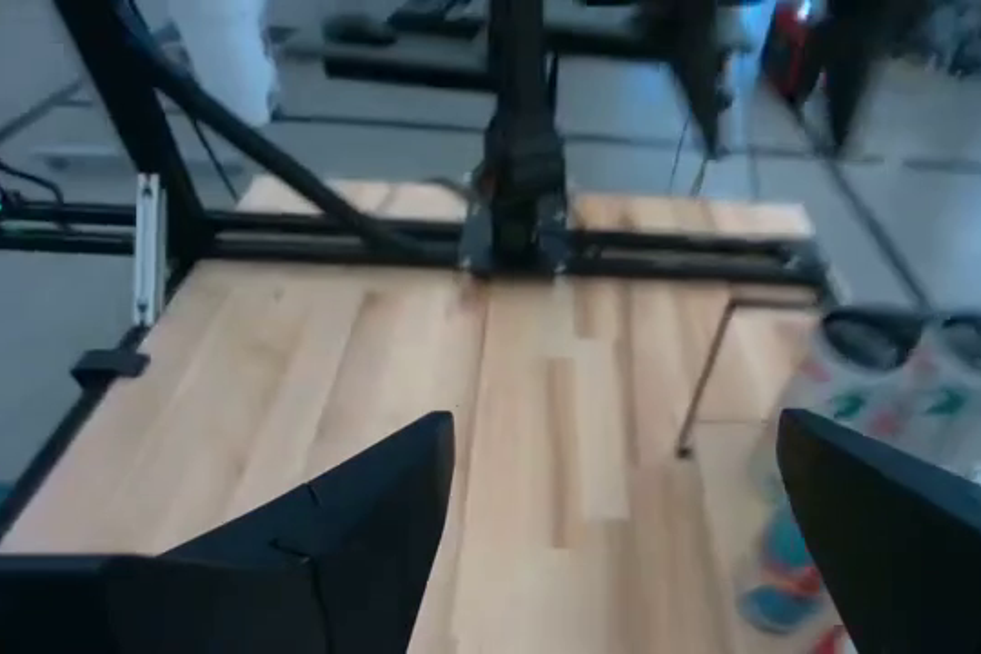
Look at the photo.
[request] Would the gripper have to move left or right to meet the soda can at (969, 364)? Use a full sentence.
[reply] Relative to the gripper, the soda can at (969, 364) is on the right.
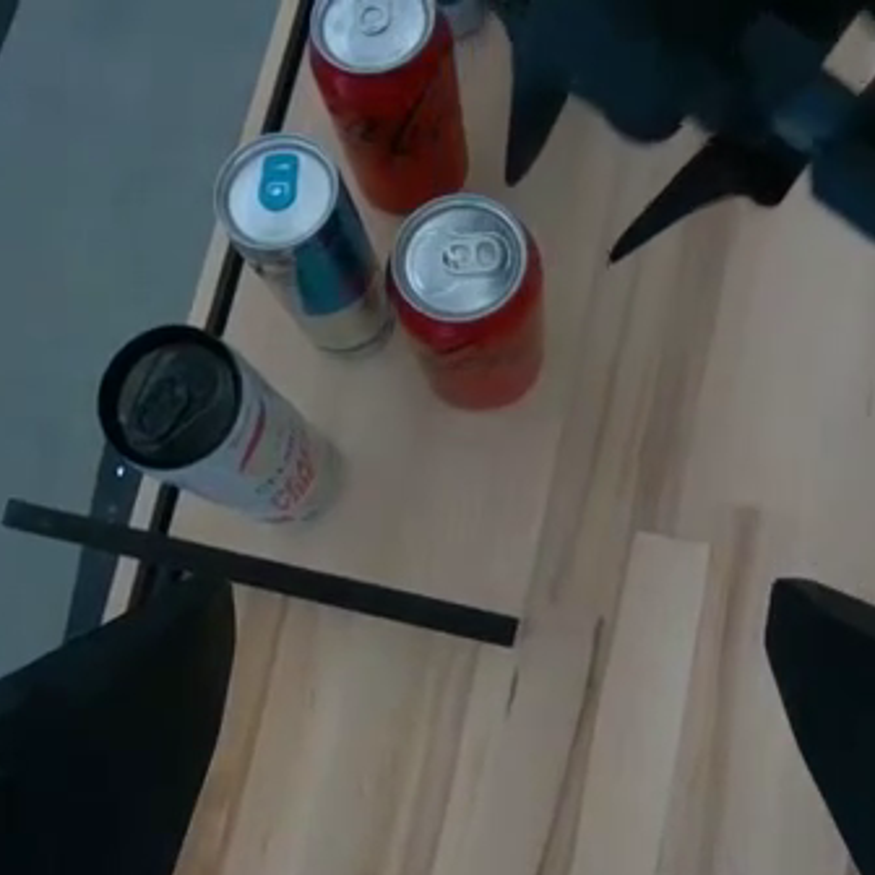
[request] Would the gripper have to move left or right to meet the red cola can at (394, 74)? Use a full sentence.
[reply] Relative to the gripper, the red cola can at (394, 74) is on the left.
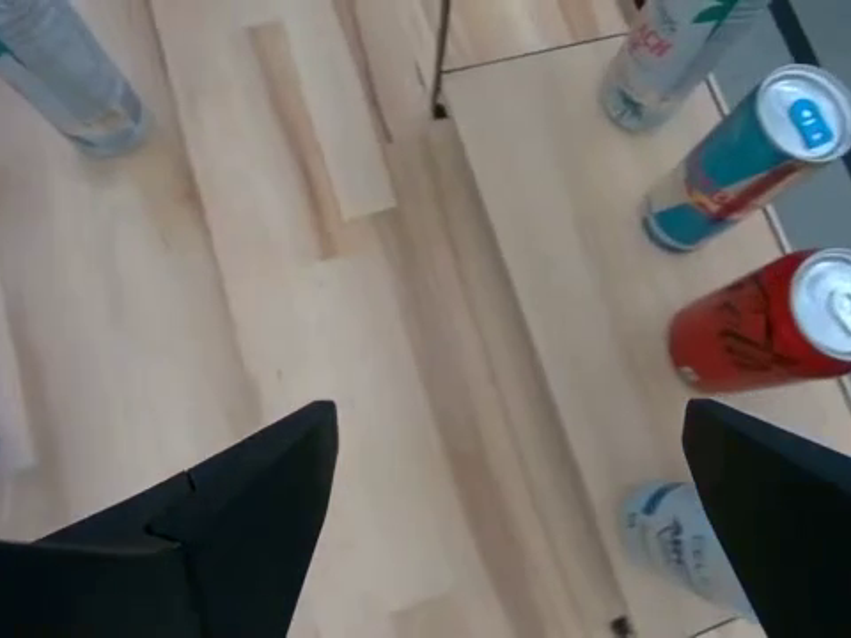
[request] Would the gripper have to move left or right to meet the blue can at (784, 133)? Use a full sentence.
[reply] Relative to the gripper, the blue can at (784, 133) is on the right.
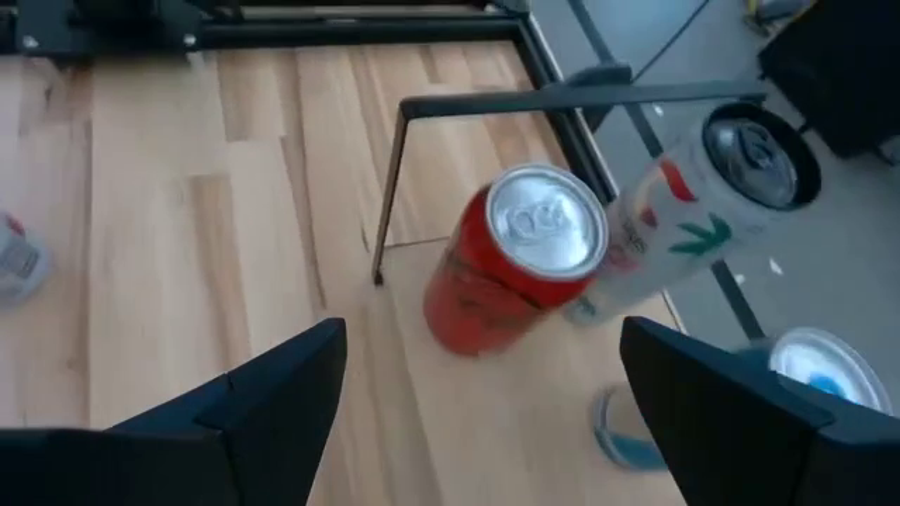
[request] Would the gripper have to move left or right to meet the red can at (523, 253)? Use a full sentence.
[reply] Relative to the gripper, the red can at (523, 253) is on the right.
